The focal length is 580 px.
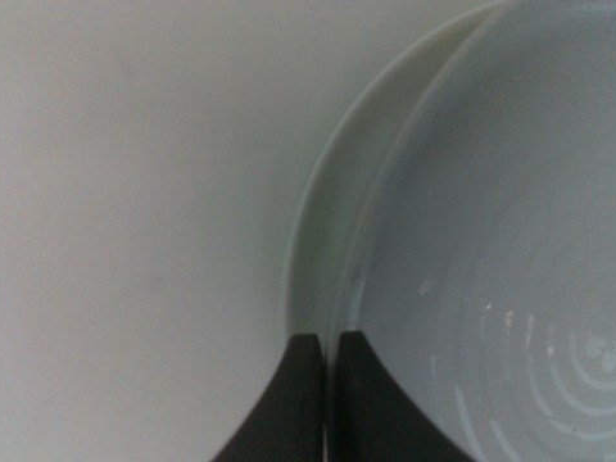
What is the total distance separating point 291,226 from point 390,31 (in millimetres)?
76

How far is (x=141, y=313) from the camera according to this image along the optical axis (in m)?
0.175

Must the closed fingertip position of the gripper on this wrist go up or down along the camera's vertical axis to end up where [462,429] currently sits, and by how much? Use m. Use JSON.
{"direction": "down", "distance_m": 0.031}

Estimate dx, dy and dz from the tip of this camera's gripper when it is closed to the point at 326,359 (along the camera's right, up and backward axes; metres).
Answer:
(0.000, -0.004, -0.040)

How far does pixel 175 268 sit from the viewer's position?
0.583ft

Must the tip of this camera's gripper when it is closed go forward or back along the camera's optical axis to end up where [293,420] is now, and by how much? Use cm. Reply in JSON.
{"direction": "back", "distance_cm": 3.5}

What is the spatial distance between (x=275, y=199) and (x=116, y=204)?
4.8 centimetres

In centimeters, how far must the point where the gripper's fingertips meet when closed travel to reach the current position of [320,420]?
1.9

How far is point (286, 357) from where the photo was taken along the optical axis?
106 mm

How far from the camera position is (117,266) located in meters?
0.174

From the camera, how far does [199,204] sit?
0.180 meters

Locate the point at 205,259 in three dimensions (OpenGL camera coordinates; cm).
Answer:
(-3.2, -0.9, -18.0)

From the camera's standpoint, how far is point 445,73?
0.191m

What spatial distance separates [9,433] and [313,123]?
0.424ft

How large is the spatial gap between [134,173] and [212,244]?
0.032 m

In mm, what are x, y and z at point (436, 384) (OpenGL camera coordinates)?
(40, -48, -182)

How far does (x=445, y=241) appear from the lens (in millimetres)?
183

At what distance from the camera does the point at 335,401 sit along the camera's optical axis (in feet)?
0.346

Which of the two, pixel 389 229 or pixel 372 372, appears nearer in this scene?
pixel 372 372

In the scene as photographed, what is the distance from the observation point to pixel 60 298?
17.1cm

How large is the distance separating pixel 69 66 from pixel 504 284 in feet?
0.489

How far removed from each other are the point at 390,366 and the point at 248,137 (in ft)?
0.277

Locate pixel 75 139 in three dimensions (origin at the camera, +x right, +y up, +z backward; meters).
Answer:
(-0.069, 0.027, -0.173)

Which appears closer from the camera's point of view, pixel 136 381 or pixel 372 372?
pixel 372 372
